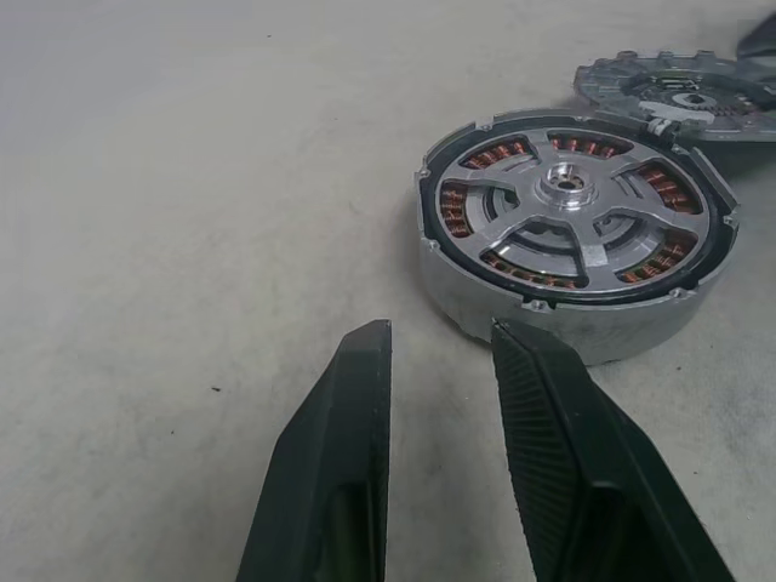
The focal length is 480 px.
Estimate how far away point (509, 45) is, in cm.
22.3
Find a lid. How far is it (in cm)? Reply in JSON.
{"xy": [718, 100], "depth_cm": 15.3}
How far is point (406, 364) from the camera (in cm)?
12.1
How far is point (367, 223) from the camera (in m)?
0.156
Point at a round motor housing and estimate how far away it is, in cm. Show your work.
Position in the image: (580, 227)
Edge pixels: (419, 197), (721, 267)
Size in pixels = sqrt((721 - 419)^2 + (267 - 197)^2) = 310 px
Actual size: about 7.5 cm
Distance from the camera = focal length * actual size / size in pixels = 480 * 7.5 / 310 = 11.6 cm
